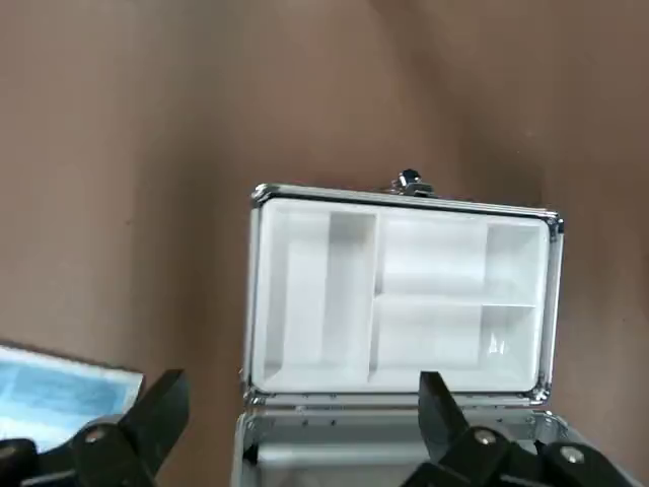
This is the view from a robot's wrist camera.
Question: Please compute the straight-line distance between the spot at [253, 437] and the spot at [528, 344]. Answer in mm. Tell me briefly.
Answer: The spot at [253, 437] and the spot at [528, 344] sit about 236 mm from each other.

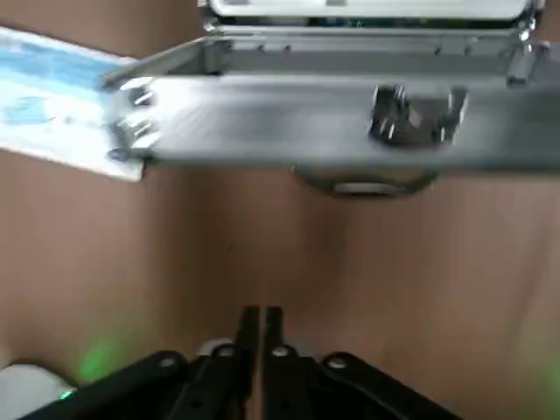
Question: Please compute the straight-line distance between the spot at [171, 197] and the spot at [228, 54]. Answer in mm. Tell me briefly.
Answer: The spot at [171, 197] and the spot at [228, 54] sit about 234 mm from each other.

